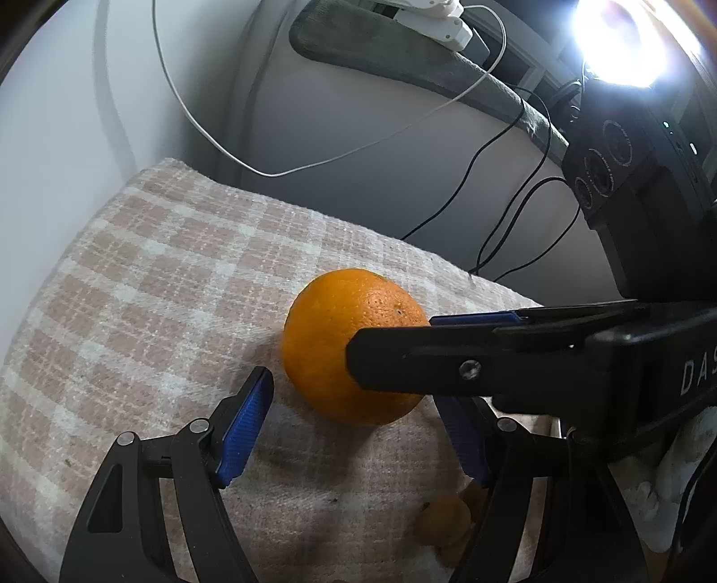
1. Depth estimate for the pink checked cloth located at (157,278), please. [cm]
It's roughly 12.6 centimeters from the lens.
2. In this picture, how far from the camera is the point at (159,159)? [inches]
Estimated at 7.3 inches.
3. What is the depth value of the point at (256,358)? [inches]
Depth: 5.0 inches.
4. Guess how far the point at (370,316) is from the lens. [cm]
Roughly 10.0 centimeters.
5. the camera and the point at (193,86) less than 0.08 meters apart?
Nope.
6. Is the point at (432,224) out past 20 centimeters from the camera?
Yep.
